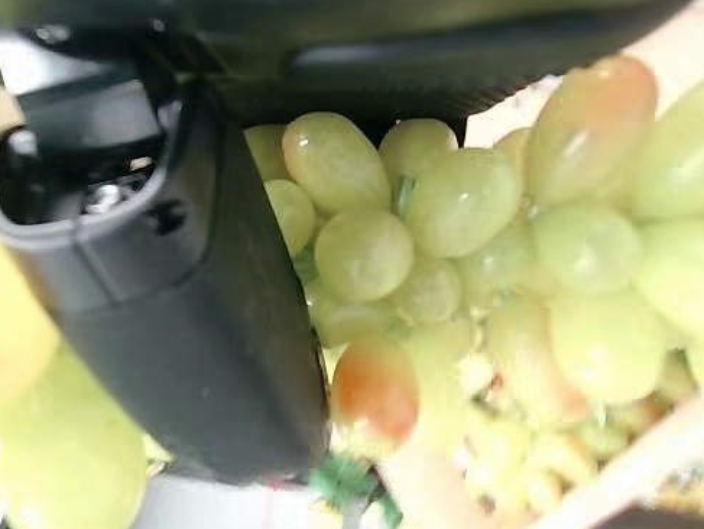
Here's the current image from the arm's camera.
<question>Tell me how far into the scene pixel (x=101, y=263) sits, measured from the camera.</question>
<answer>5.0 centimeters.</answer>
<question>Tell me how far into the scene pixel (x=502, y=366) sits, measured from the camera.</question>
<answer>11.9 centimeters.</answer>
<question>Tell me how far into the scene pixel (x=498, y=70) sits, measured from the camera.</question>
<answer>6.0 centimeters.</answer>
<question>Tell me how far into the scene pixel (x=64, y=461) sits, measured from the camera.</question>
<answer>9.2 centimeters.</answer>
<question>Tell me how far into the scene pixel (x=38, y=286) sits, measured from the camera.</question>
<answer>5.4 centimeters.</answer>
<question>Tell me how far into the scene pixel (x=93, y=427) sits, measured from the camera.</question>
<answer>9.4 centimeters.</answer>
